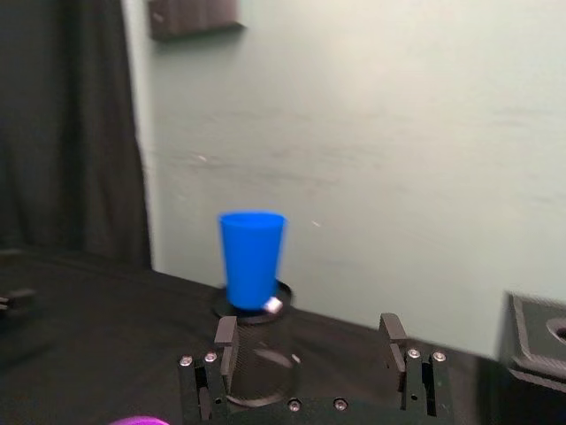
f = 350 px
I'm wondering whether the blue cup is less wide than 2.9 inches.
Yes
The blue cup: how long? Round it. Don't use digits.
Four inches
Tell me the distance from the viewpoint to the blue cup. Round it. Don't use digits.
Twelve inches
